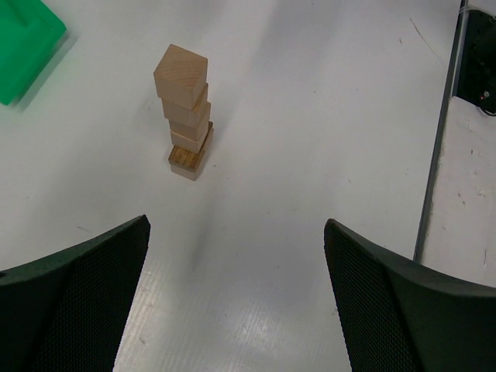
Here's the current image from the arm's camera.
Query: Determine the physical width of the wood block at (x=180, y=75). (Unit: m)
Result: about 0.036 meters
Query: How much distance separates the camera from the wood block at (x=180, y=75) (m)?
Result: about 0.214 meters
